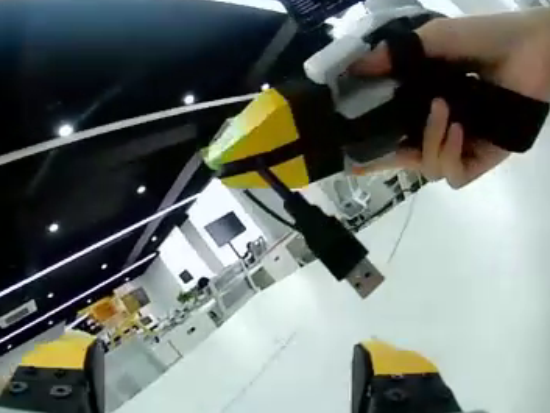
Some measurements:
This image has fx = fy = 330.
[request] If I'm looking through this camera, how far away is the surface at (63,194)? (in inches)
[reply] The depth is 133.2 in.
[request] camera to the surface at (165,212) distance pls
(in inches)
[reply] 220.8 in, roughly.
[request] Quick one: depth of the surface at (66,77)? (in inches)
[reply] Looks like 86.0 in.
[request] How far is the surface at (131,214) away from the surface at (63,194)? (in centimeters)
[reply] About 189.0 cm apart.
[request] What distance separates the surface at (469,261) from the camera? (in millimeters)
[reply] The depth is 307 mm.
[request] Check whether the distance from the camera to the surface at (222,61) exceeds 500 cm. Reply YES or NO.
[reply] NO.
